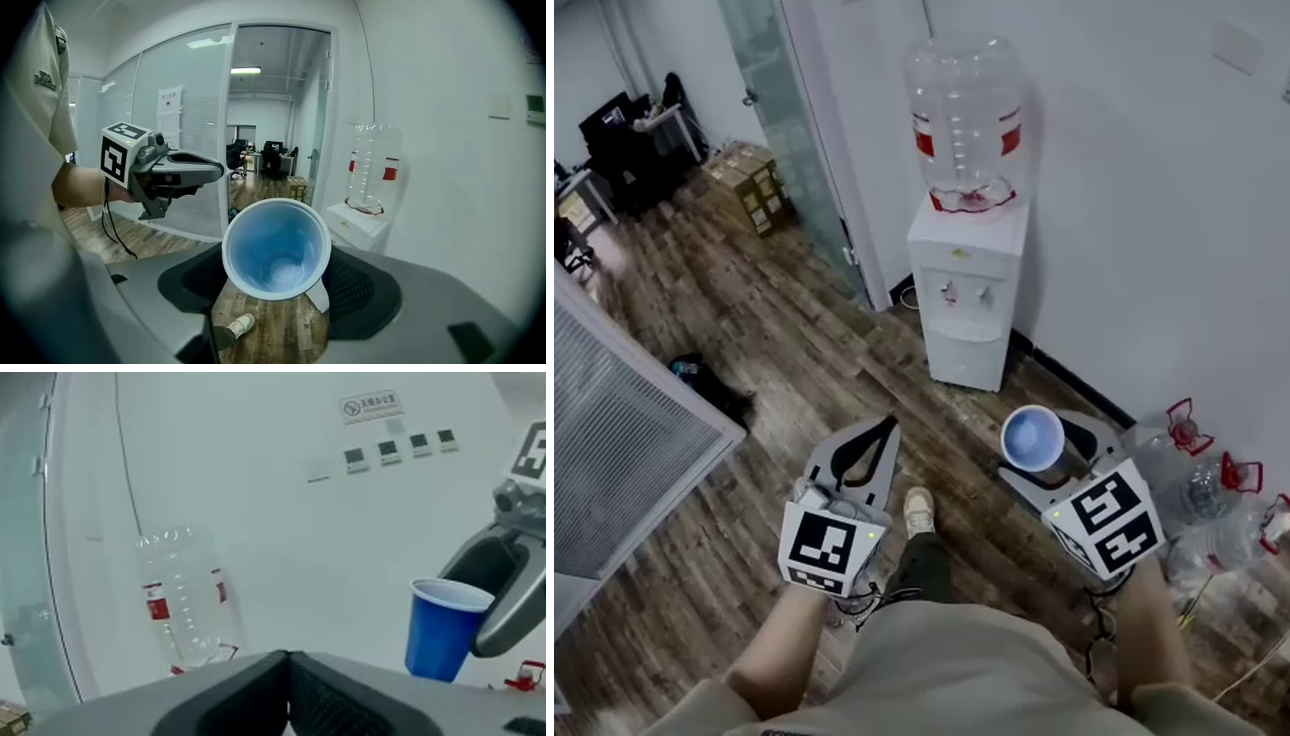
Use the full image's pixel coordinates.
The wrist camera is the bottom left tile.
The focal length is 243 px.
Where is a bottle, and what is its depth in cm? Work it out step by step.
Position in the image: (181, 599)
Endpoints: (147, 610), (225, 583)
Apparent size = √((225 - 147)² + (610 - 583)²) = 83 px
Physical size ≈ 24.0 cm
Depth = focal length · physical size / apparent size = 243 · 24.0 / 83 = 70.3 cm
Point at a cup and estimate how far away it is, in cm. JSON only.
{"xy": [448, 630], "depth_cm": 15.0}
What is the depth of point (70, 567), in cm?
79.4
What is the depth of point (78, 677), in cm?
68.5
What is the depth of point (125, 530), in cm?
98.3
